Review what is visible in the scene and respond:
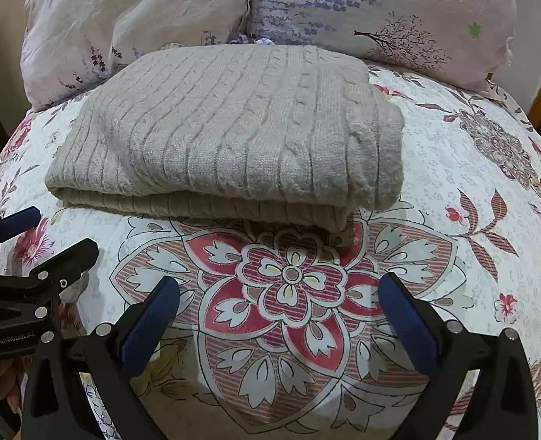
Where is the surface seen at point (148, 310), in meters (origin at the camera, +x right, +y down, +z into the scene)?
(-0.039, 0.028, 0.073)

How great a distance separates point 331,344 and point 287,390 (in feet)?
0.09

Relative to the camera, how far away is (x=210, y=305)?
11.2cm

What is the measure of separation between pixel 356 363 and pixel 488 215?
146 millimetres

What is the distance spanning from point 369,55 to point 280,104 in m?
0.27

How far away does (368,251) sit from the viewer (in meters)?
0.13

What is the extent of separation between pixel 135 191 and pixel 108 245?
0.04m

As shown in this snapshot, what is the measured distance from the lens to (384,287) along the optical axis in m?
0.10

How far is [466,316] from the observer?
0.335 ft

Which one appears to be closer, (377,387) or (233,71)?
(377,387)

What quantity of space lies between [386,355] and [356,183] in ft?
0.25

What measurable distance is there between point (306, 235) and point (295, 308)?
0.04 m

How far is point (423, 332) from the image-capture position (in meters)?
0.06

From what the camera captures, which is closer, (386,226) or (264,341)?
(264,341)

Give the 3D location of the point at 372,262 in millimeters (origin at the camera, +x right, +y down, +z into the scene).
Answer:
(51, 21, 123)

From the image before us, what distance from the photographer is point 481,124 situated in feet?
0.71

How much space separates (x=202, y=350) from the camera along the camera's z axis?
0.10m

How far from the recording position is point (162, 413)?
8.1 centimetres

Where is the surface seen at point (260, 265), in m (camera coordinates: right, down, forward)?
(-0.005, 0.022, 0.123)

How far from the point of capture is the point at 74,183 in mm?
127

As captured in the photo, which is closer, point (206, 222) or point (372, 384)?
point (372, 384)
